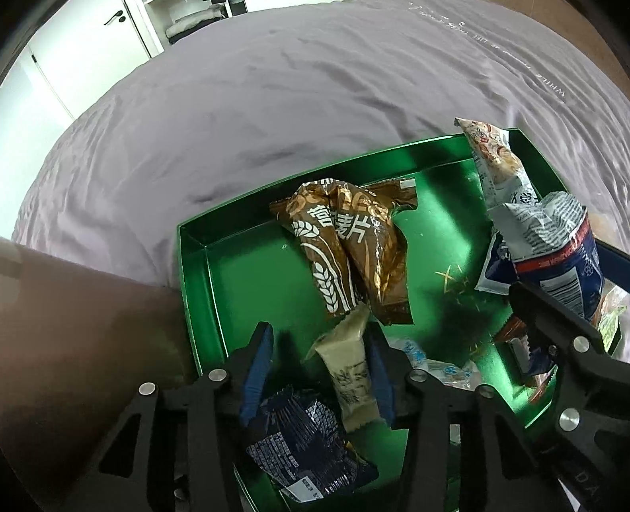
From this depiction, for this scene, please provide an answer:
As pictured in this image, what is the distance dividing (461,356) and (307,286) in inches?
4.00

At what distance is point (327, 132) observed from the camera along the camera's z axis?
173 mm

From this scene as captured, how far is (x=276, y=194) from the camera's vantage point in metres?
0.142

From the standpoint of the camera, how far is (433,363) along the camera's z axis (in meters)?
0.103

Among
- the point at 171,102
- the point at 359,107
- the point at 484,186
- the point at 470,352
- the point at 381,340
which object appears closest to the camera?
the point at 381,340

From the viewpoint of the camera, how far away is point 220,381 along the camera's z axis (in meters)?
0.068

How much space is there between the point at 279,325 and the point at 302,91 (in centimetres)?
20.8

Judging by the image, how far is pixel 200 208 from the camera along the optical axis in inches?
6.41

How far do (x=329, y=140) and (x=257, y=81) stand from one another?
0.452ft

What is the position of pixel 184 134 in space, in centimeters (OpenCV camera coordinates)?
(-12.8, -12.1, 19.6)

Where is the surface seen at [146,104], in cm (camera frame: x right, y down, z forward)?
(-25.5, -23.2, 25.1)

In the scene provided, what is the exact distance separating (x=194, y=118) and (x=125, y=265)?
0.161m

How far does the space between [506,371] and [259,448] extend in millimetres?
147

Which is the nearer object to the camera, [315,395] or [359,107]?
[315,395]

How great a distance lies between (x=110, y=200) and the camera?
0.587ft

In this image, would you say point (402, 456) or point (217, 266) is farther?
point (217, 266)

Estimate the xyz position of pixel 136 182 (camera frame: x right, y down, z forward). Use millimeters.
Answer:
(-171, -73, 182)

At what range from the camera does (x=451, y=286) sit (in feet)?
0.430

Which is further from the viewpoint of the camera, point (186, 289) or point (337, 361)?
point (186, 289)

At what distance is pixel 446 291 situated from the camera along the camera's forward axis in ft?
0.428

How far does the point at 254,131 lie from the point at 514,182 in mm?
197

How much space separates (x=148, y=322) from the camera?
97 millimetres

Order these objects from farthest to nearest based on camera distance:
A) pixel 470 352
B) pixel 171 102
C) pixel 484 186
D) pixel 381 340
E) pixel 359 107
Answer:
pixel 171 102 > pixel 359 107 > pixel 484 186 > pixel 470 352 > pixel 381 340
